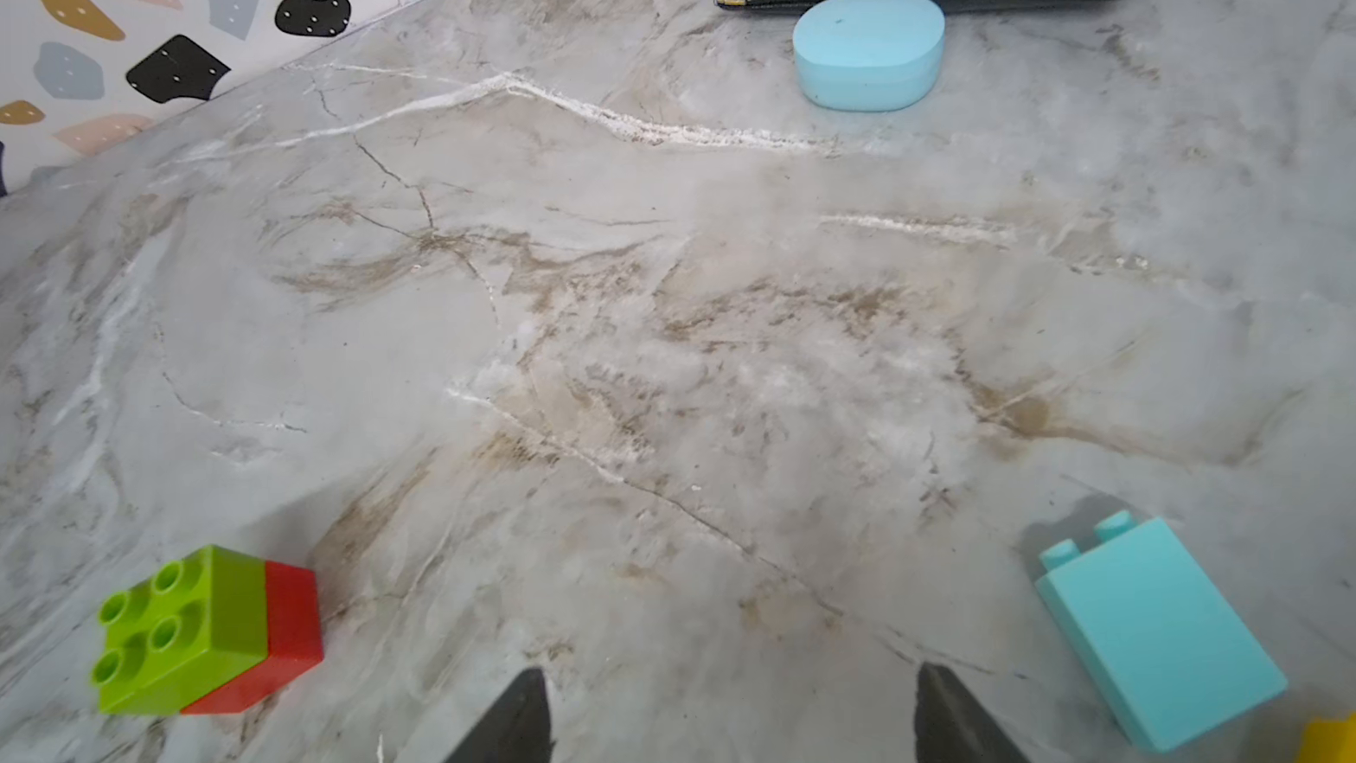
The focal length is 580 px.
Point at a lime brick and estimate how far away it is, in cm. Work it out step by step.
Pixel: (185, 624)
Edges: (149, 579), (213, 690)
Span in the image = √((213 - 149)² + (690 - 579)²) = 128 px
Actual span ≈ 3.5 cm
Distance from the camera = focal length · actual span / span in the image = 580 · 3.5 / 128 = 15.9 cm
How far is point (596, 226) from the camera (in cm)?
25.0
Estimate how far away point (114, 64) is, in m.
0.385
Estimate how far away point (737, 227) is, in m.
0.233
